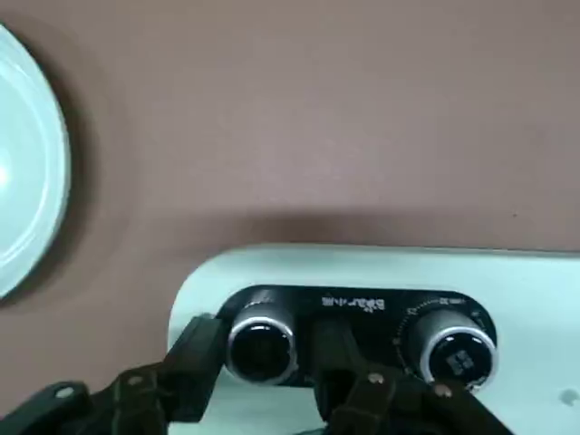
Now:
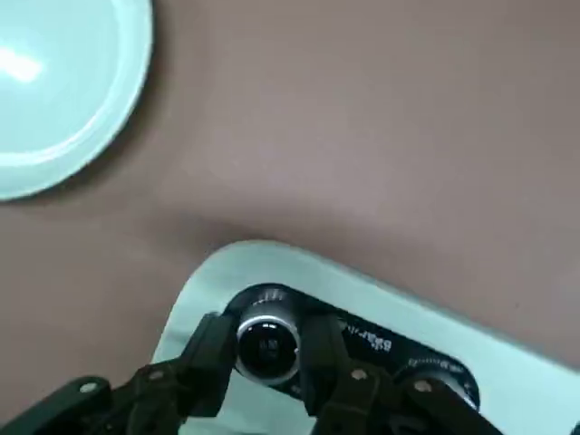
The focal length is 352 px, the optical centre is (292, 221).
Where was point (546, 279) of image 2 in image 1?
[527, 179]
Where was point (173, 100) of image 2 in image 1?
[107, 154]
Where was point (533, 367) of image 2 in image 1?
[534, 270]
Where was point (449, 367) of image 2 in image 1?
[450, 301]
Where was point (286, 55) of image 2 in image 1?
[191, 70]
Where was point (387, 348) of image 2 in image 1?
[381, 307]
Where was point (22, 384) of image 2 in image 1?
out of view
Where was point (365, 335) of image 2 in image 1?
[355, 302]
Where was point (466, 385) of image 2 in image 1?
[473, 313]
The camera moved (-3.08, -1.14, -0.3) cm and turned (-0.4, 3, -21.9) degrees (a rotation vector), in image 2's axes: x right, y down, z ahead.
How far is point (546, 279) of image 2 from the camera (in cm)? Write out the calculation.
In image 1: (527, 179)
Lens distortion: small
Corrected for the turn = (527, 179) rotated by (0.4, -3, 21.9) degrees = (501, 262)
Shift in x = 501 - 546 = -45 px
Pixels from centre = 501 - 292 = 209 px
Depth = (focal length * move right - pixels from centre * move ahead) / shift = (352 * (-3.08) - 209 * (-0.3)) / (-45) = (-1084.16 - (-62.7)) / (-45) = -1021.46 / (-45) = 22.7 cm
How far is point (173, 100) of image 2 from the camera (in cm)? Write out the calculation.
In image 1: (107, 154)
Lens distortion: small
Corrected for the turn = (107, 154) rotated by (0.4, -3, 21.9) degrees = (123, 80)
Shift in x = 123 - 173 = -50 px
Pixels from centre = 123 - 292 = -169 px
Depth = (focal length * move right - pixels from centre * move ahead) / shift = (352 * (-3.08) - (-169) * (-0.3)) / (-50) = (-1084.16 - 50.7) / (-50) = -1134.86 / (-50) = 22.7 cm
